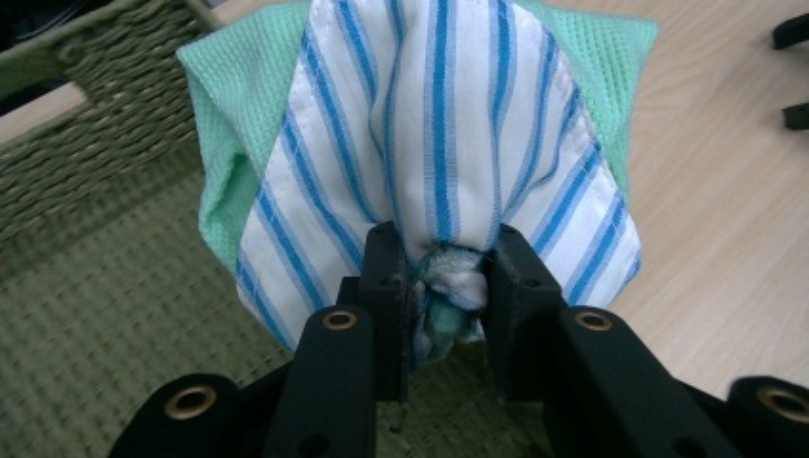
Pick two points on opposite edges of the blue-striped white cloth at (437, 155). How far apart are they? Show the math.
Actual size ≈ 8.9 cm
Edges: (264, 179), (595, 135)
Size in the image = sqrt((595 - 264)^2 + (179 - 135)^2) = 334 px
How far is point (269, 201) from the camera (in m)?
0.11
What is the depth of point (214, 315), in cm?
27.7
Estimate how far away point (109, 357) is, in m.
0.27
